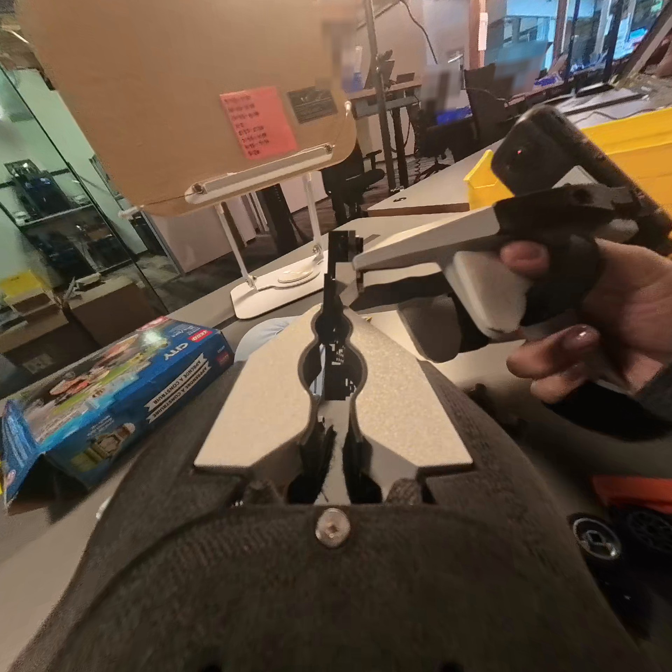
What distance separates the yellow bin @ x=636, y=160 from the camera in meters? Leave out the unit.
0.237

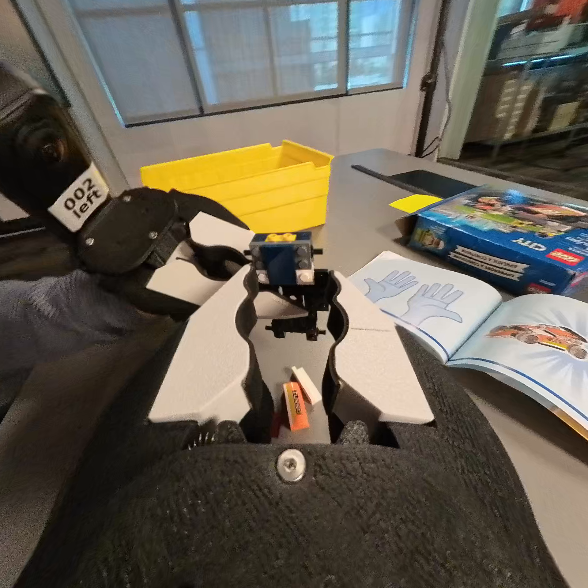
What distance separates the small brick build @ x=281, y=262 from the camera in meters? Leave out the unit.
0.133

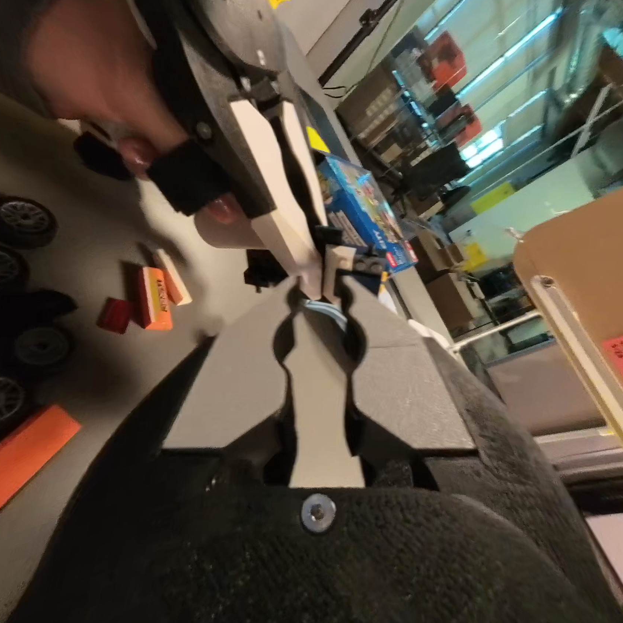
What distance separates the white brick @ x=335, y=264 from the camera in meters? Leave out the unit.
0.153

